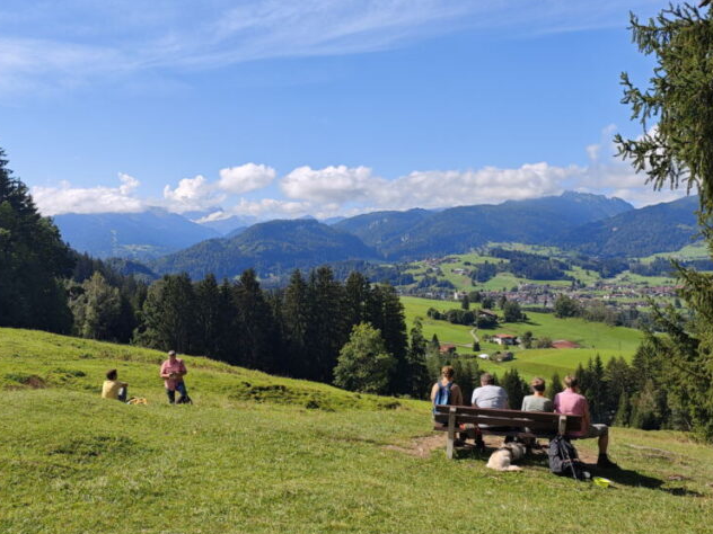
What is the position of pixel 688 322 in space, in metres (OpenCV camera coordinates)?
(12.02, 1.94, 23.35)

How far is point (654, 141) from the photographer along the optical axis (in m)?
11.3

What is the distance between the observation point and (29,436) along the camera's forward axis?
1407 cm

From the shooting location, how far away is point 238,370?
62059mm

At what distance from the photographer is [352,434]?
18.8 m

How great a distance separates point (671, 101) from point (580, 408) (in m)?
7.81

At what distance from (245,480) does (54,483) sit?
3.60m

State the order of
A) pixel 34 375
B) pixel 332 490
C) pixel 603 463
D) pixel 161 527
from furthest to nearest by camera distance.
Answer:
pixel 34 375 > pixel 603 463 > pixel 332 490 > pixel 161 527

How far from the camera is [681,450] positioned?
23.1 metres

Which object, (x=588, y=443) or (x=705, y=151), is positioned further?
(x=588, y=443)

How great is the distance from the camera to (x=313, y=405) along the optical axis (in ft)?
127

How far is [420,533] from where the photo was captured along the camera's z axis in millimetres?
9938

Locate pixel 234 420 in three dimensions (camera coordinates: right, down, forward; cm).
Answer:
(-392, 482, 1988)

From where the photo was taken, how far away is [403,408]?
4318cm

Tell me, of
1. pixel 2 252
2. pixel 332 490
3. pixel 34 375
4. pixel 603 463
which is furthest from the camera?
pixel 2 252

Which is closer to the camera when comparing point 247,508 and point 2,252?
point 247,508

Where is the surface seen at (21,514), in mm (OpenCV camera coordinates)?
(-5481, 4011, 10203)

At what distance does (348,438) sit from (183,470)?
6.00 m

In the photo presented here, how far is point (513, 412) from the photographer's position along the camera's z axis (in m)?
14.9

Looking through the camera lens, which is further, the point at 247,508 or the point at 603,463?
the point at 603,463

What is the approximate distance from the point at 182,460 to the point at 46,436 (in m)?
3.21

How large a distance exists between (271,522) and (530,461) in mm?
7655

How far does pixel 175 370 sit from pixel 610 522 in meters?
17.7
